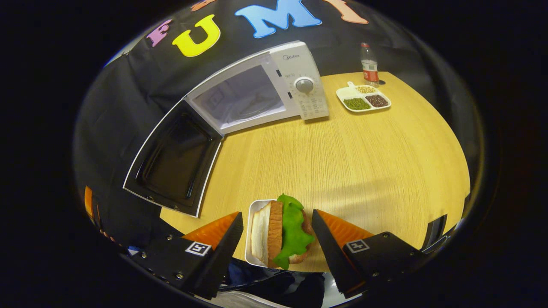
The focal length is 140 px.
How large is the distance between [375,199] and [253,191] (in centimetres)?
26.8

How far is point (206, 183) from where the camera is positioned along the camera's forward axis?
1.325 ft

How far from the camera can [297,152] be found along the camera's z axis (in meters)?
0.333

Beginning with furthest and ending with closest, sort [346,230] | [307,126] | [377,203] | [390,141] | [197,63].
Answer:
[197,63]
[307,126]
[390,141]
[377,203]
[346,230]

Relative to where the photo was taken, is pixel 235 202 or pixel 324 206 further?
pixel 235 202

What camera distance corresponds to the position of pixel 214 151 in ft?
1.486

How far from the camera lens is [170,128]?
30.1 cm

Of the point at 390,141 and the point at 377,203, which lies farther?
the point at 390,141

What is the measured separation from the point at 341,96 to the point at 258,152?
0.339 meters

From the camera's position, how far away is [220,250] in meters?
0.070

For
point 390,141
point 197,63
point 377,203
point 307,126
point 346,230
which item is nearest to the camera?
point 346,230

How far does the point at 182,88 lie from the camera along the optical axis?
62.5 cm

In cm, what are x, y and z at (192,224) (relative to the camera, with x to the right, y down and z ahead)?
(-26.5, 24.5, 32.7)

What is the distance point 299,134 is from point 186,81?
2.588 feet

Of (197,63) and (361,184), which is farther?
(197,63)

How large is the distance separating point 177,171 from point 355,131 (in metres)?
0.489

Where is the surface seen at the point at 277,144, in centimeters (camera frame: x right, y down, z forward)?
(0.4, -3.8, 37.7)

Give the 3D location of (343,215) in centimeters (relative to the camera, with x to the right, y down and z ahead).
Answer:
(12.3, 12.2, 20.5)

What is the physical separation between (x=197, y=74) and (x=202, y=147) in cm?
56.0

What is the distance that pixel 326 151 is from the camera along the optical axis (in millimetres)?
301

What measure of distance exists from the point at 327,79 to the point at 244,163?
54.4 centimetres

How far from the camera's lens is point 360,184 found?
0.737 feet

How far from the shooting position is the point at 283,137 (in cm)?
38.3
